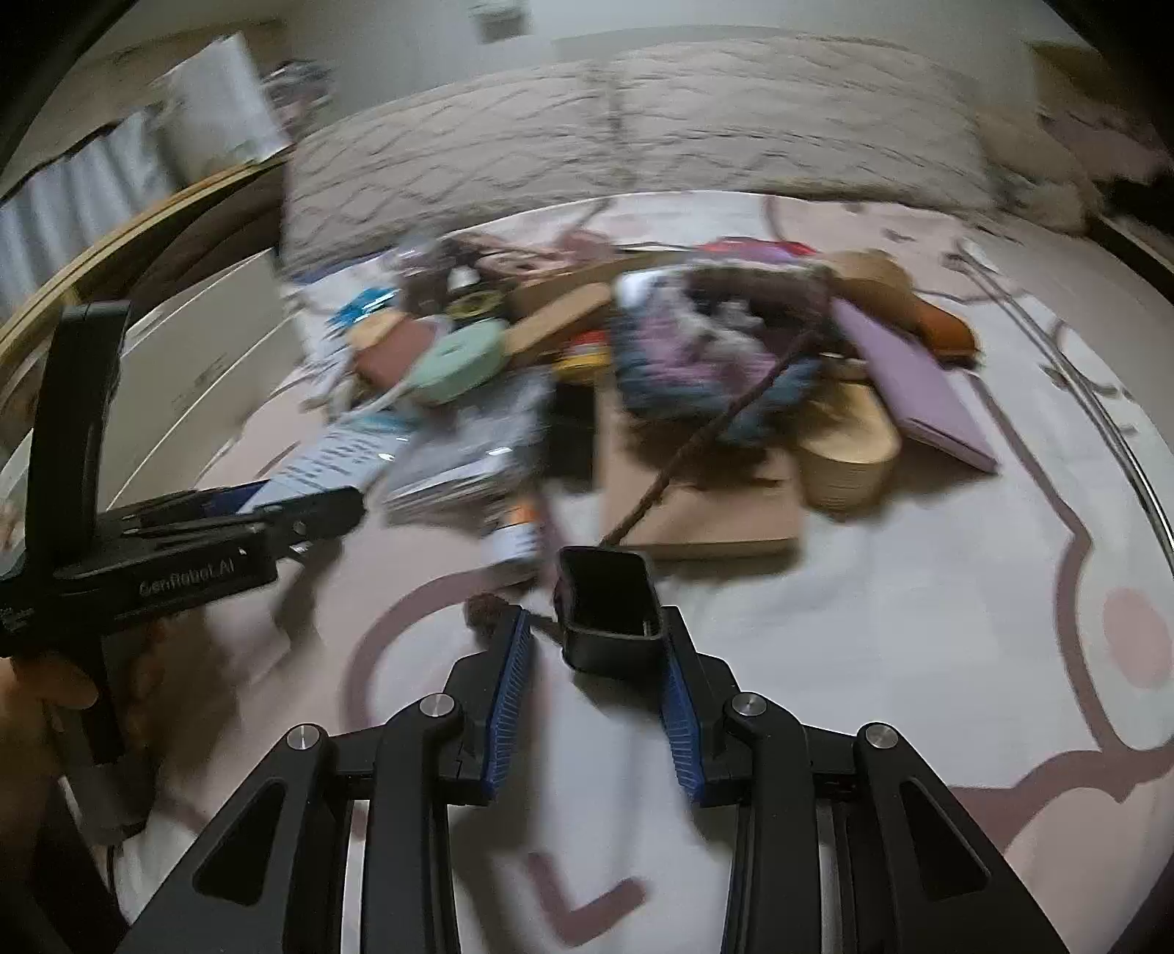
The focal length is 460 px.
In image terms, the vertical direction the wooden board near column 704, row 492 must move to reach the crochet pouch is up.
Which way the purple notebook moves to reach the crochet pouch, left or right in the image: left.
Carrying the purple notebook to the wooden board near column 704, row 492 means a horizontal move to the left in the frame.
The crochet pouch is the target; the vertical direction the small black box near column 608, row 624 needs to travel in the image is up.
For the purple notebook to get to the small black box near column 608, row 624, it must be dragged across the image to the left.
